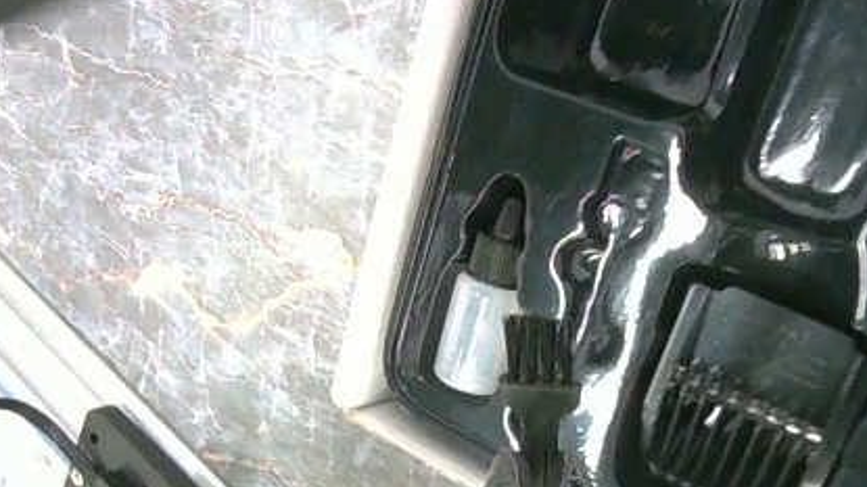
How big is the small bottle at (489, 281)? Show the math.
Real size ≈ 5.3 cm
Edges: (463, 391), (510, 200)
Size in pixels = √((510 − 463)² + (391 − 200)²) = 197 px
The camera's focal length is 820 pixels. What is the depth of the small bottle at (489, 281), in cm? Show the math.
Depth = focal length × real size ÷ size in pixels = 820 × 5.3 ÷ 197 = 22.1 cm
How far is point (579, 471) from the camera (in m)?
0.135
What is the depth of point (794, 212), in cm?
18.4
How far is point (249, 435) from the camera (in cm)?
34.4
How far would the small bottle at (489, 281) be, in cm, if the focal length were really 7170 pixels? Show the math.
Depth = focal length × real size ÷ size in pixels = 7170 × 5.3 ÷ 197 = 192.9 cm
